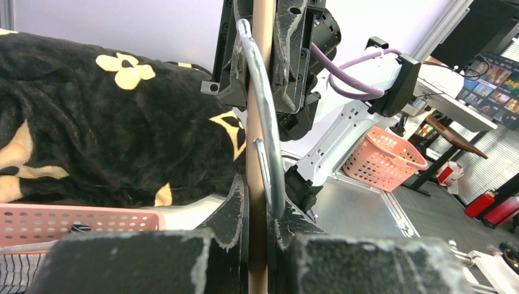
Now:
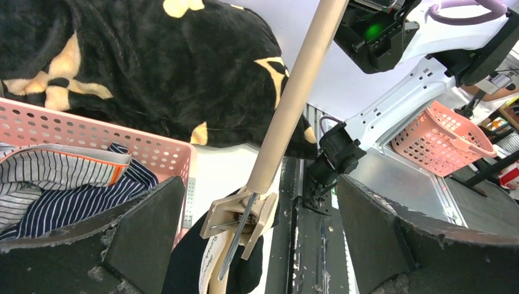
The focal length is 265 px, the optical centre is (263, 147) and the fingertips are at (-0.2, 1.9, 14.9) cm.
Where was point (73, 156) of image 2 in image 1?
[35, 253]
